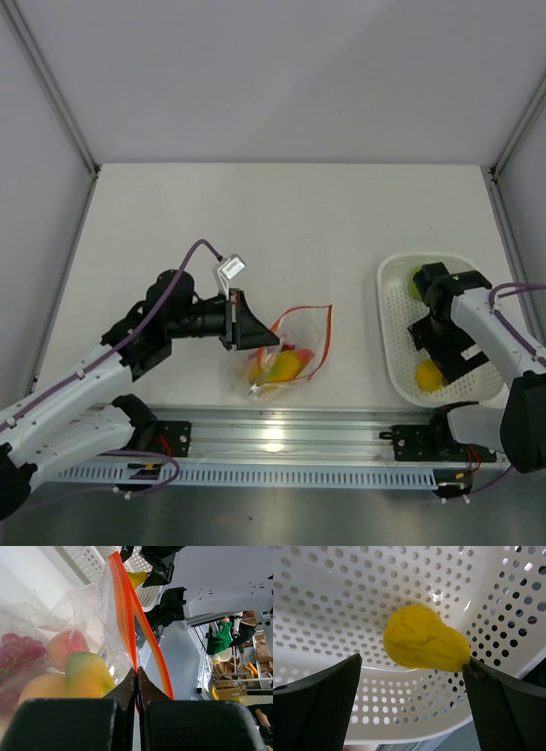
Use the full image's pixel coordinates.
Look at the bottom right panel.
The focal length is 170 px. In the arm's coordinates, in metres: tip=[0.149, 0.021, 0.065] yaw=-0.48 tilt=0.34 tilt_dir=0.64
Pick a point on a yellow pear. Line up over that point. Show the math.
Yellow pear: pixel (422, 644)
Going straight down, the gripper lands at: (409, 667)
Gap right in the picture ≈ 0.010 m
Gap up in the picture ≈ 0.026 m
Picture right, in the arm's axes = (cos(yaw), sin(yaw)) = (cos(-0.48), sin(-0.48)) = (0.887, -0.462)
Picture up, in the arm's axes = (-sin(yaw), cos(yaw)) = (0.462, 0.887)
Move = gap right * picture right + gap up * picture up = 0.010 * (0.887, -0.462) + 0.026 * (0.462, 0.887) = (0.021, 0.018) m
New position = tip + move = (0.149, 0.021) + (0.021, 0.018) = (0.170, 0.039) m
Length of the move = sqrt(0.021^2 + 0.018^2) = 0.028 m
Lined up already (within 0.02 m)? 0.028 >= 0.02, so no
